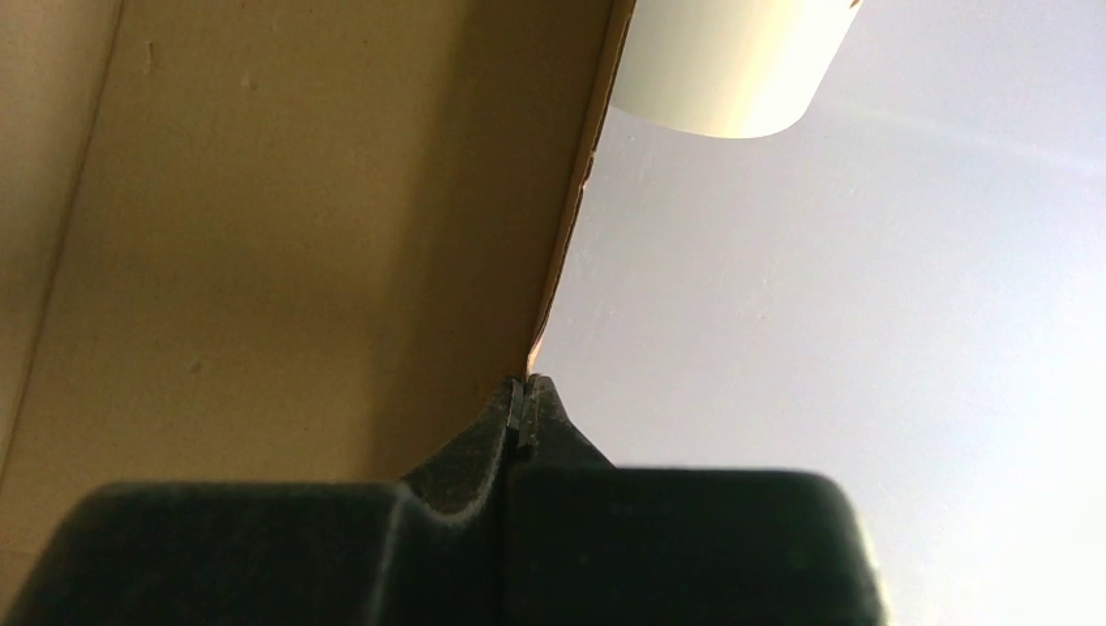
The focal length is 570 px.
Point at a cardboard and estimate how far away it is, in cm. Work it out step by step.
Location: (335, 170)
Opposite edges: (69, 209), (533, 340)
Size in the image = √((533 − 69)² + (340 − 209)²) = 482 px
Actual size ≈ 12.5 cm
Distance = focal length × actual size / size in the image = 570 × 12.5 / 482 = 14.8 cm
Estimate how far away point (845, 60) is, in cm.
58.6
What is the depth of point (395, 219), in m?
0.15
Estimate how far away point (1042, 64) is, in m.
0.55
